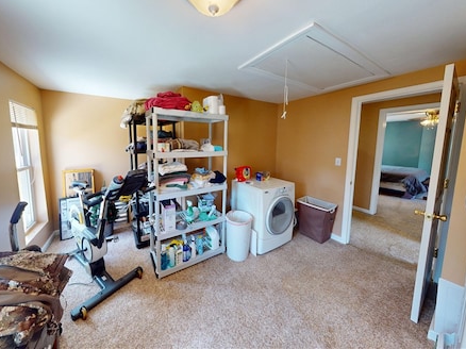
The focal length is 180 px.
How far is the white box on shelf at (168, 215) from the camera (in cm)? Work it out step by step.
Opposite edges: (170, 201), (171, 231)
Real size ≈ 31.4 cm
Size in the image = √((171 - 170)² + (231 - 201)²) = 30 px
Distance from the camera = focal length · real size / size in the image = 180 · 31.4 / 30 = 188.4 cm
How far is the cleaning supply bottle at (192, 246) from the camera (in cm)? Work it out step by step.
Opposite edges: (192, 235), (193, 258)
Real size ≈ 27.3 cm
Size in the image = √((193 - 192)² + (258 - 235)²) = 23 px
Distance from the camera = focal length · real size / size in the image = 180 · 27.3 / 23 = 213.7 cm
